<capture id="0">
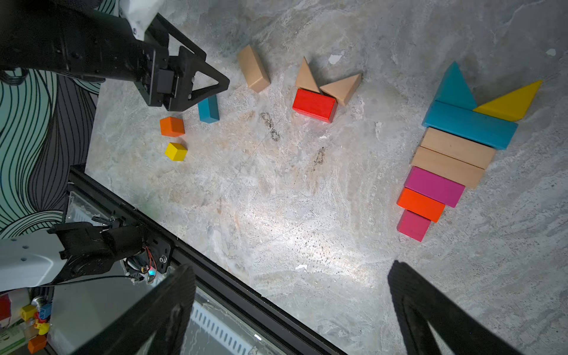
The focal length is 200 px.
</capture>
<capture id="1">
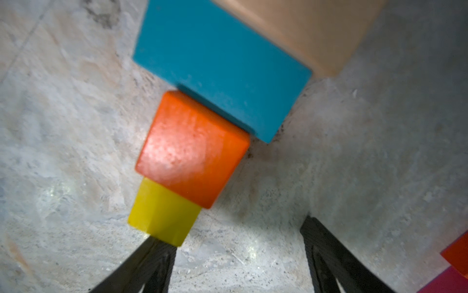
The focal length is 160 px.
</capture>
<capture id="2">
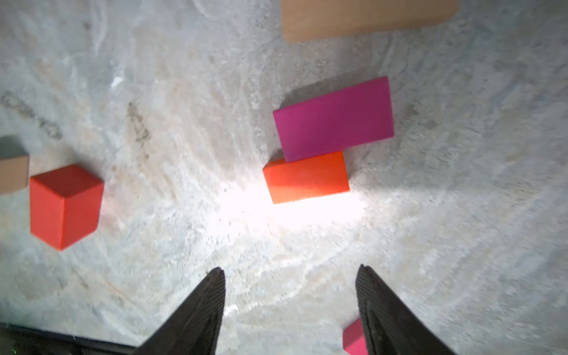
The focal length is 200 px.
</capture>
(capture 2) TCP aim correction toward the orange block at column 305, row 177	0.009 m to the right, 0.033 m up.
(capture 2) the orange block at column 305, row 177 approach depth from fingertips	0.047 m.
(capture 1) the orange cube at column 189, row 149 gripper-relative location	0.017 m to the left, 0.061 m up, 0.012 m back.
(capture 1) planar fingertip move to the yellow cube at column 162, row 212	0.034 m to the left, 0.031 m up.
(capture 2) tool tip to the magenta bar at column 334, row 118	0.084 m.
